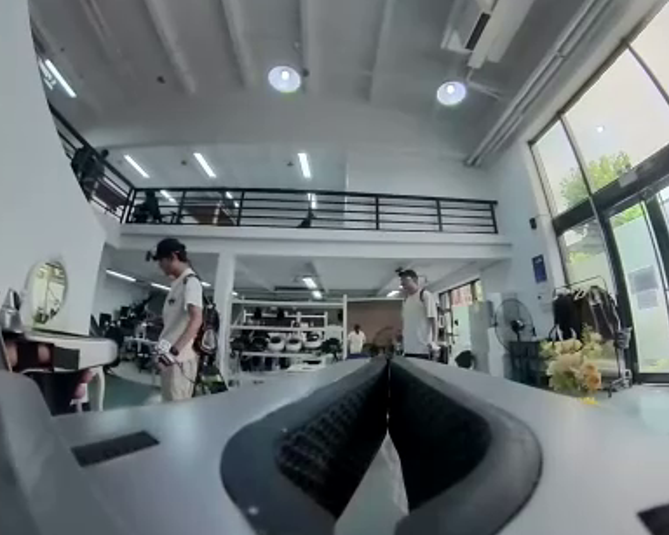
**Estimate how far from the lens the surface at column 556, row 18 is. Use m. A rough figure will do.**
About 2.0m.

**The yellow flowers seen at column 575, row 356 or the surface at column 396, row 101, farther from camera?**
The surface at column 396, row 101.

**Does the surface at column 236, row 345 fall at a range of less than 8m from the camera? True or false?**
True.

